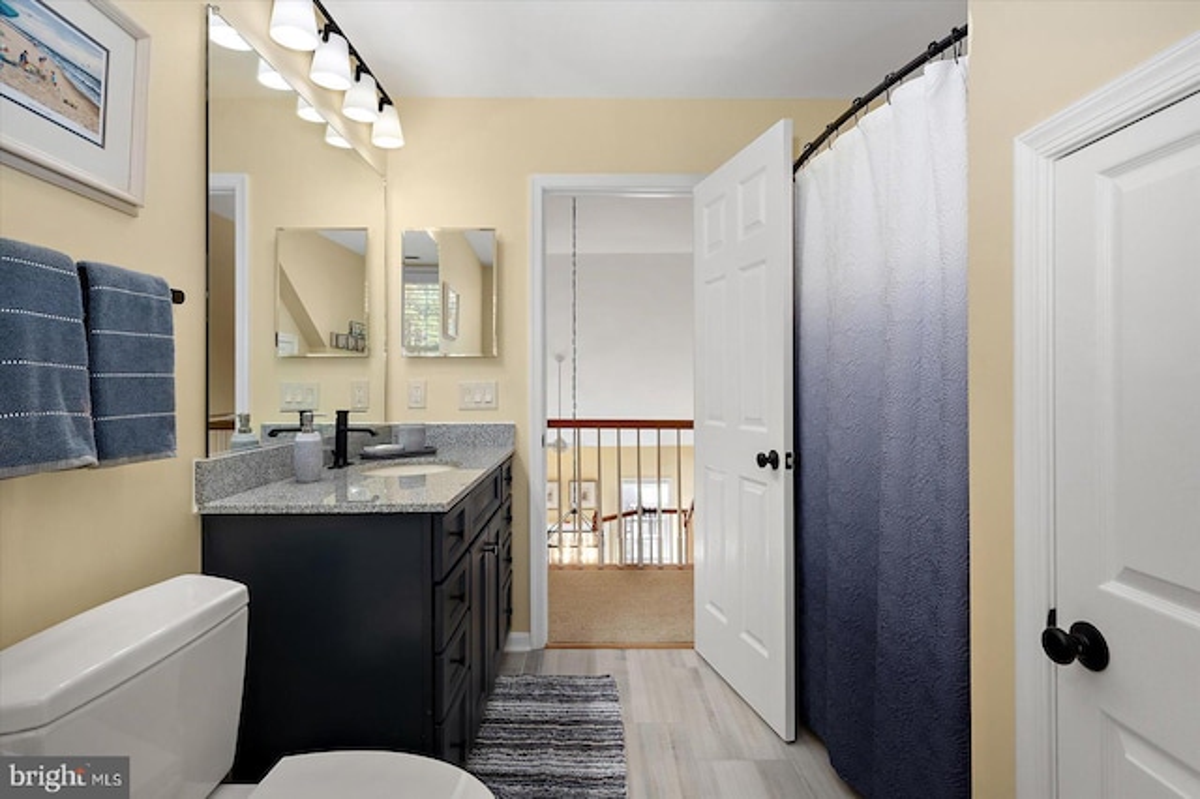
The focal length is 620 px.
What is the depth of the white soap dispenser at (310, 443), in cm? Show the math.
Edges: (306, 411), (309, 482)
True span: about 21.5 cm
Apparent span = sqrt((309 - 306)^2 + (482 - 411)^2) = 71 px
Distance from the camera = focal length * true span / apparent span = 620 * 21.5 / 71 = 187.7 cm
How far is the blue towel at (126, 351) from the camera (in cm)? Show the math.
Edges: (120, 266), (139, 462)
True span: about 35.7 cm
Apparent span = sqrt((139 - 120)^2 + (462 - 266)^2) = 197 px
Distance from the camera = focal length * true span / apparent span = 620 * 35.7 / 197 = 112.4 cm
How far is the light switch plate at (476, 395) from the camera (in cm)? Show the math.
Edges: (458, 395), (498, 395)
True span: about 17.9 cm
Apparent span = 498 - 458 = 40 px
Distance from the camera = focal length * true span / apparent span = 620 * 17.9 / 40 = 277.4 cm
